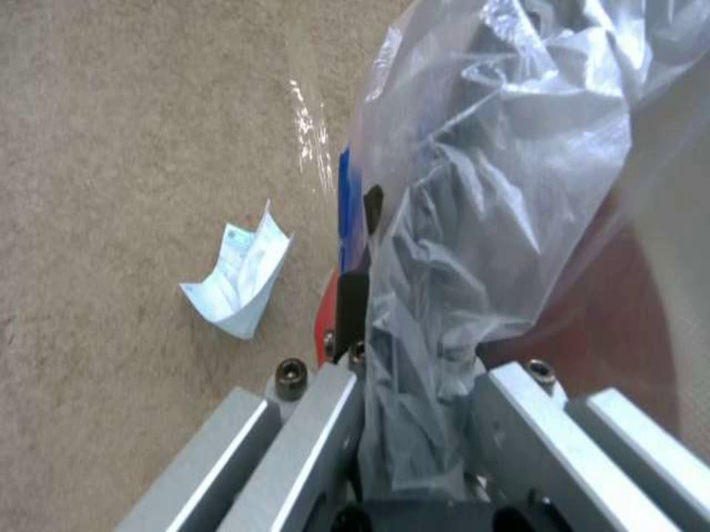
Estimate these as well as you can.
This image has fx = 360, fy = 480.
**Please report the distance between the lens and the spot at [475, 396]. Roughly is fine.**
9 centimetres

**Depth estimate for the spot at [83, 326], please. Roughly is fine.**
34 centimetres

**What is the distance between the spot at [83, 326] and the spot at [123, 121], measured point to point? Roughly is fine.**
18 centimetres

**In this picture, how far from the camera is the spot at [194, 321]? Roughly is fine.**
37 centimetres

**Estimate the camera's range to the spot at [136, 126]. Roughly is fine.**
42 centimetres

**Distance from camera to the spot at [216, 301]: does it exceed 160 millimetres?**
yes

